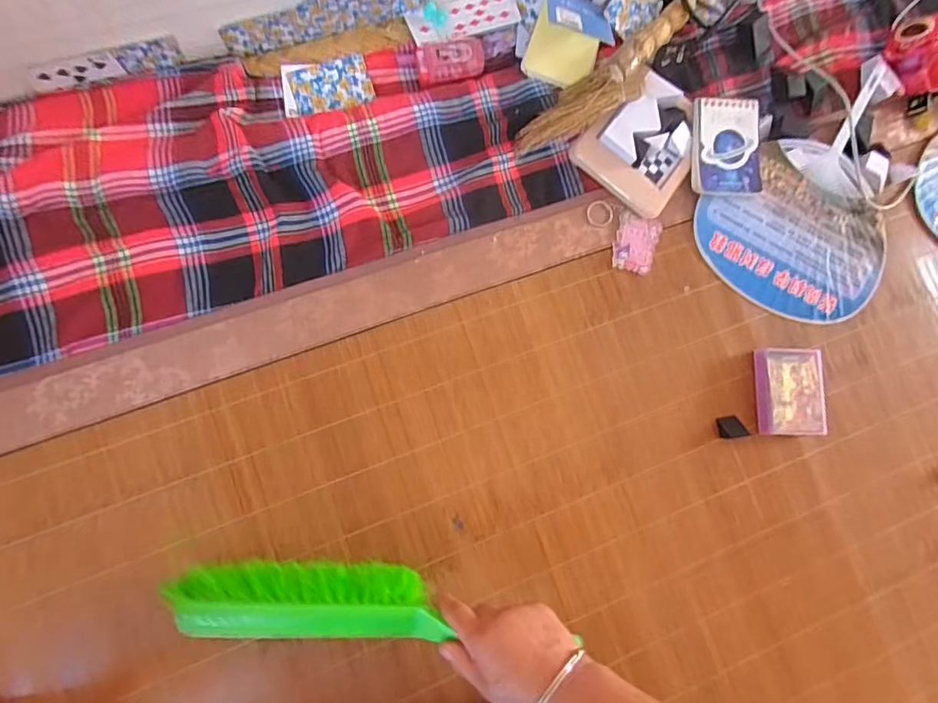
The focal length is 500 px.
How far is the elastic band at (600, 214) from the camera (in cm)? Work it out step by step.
Endpoints: (585, 214), (614, 214)
True size ≈ 3.3 cm
Size in the image = 614 − 585 = 29 px
Depth = focal length × true size / size in the image = 500 × 3.3 / 29 = 56.9 cm
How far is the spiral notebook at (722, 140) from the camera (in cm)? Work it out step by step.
Endpoints: (726, 98), (726, 195)
True size ≈ 11.1 cm
Size in the image = 195 − 98 = 97 px
Depth = focal length × true size / size in the image = 500 × 11.1 / 97 = 57.2 cm
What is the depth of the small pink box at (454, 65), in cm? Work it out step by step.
Endpoints: (417, 66), (484, 55)
True size ≈ 7.7 cm
Size in the image = √((484 − 417)² + (66 − 55)²) = 68 px
Depth = focal length × true size / size in the image = 500 × 7.7 / 68 = 56.6 cm
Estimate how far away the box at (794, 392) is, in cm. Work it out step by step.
Endpoints: (789, 348), (789, 436)
True size ≈ 9.9 cm
Size in the image = 436 − 348 = 88 px
Depth = focal length × true size / size in the image = 500 × 9.9 / 88 = 56.2 cm
